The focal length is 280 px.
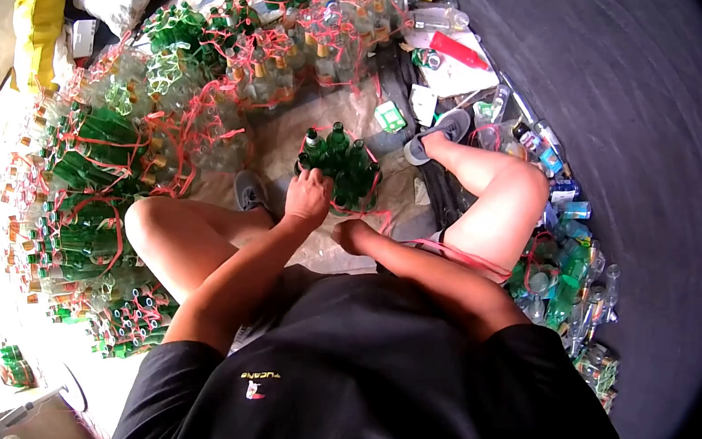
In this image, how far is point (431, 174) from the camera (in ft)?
3.004

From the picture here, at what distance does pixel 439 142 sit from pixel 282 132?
0.517 m

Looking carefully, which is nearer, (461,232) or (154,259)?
(154,259)

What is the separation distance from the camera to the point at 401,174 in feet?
2.994

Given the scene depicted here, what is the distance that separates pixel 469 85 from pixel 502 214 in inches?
27.84

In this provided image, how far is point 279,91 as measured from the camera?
0.836 meters

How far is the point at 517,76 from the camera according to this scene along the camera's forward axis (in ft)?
2.800

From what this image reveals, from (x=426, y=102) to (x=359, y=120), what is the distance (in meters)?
0.261

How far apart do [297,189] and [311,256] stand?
387 mm

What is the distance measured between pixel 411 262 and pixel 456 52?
873mm

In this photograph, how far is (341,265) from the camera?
88.9cm

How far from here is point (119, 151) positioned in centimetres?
52.1

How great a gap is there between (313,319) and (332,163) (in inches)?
20.41

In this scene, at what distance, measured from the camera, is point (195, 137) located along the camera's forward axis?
65.6 centimetres

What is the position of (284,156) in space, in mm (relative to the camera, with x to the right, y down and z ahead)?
(-218, -207, 885)

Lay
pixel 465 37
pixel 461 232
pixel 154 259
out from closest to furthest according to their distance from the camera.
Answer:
pixel 154 259, pixel 461 232, pixel 465 37

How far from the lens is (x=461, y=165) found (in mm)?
638

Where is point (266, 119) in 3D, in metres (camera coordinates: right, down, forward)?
(-0.294, -0.352, 0.899)

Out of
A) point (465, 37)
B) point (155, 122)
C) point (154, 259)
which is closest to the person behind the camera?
point (154, 259)

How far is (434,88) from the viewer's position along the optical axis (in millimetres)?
922

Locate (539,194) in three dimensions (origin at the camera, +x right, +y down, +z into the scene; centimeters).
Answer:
(35.9, -3.7, 43.5)
